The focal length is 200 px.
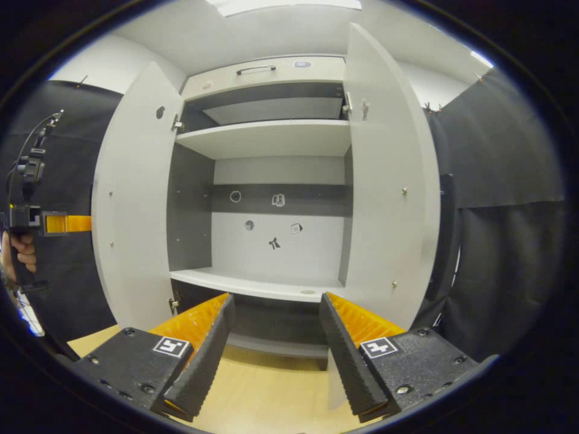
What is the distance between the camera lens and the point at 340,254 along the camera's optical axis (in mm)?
432

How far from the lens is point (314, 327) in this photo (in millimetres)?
372

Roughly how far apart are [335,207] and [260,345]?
0.36 metres

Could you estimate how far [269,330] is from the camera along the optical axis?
1.174 feet

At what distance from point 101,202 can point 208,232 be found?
11.78 inches

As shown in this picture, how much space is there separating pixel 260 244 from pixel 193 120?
356 millimetres

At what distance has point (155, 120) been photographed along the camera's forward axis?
0.25 meters

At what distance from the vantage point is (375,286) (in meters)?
0.15

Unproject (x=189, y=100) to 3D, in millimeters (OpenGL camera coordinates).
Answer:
(-190, 274, -298)

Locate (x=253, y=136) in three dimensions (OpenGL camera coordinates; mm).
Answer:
(-59, 161, -318)

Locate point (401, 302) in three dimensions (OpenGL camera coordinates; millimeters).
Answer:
(69, -55, -95)

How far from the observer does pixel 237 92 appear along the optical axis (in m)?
0.29

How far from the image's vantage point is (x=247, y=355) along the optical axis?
13.49 inches

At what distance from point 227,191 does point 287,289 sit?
0.970ft

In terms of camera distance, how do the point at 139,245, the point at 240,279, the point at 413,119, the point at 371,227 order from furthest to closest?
the point at 240,279 → the point at 139,245 → the point at 371,227 → the point at 413,119

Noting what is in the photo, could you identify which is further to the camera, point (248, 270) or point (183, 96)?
point (248, 270)

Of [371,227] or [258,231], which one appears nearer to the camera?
[371,227]

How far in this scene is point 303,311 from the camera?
42.9cm

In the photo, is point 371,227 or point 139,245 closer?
point 371,227

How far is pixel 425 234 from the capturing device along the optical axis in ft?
0.27

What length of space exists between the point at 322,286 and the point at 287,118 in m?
0.43

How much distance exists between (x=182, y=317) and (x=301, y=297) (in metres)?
0.22

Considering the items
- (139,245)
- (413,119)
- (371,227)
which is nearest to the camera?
(413,119)
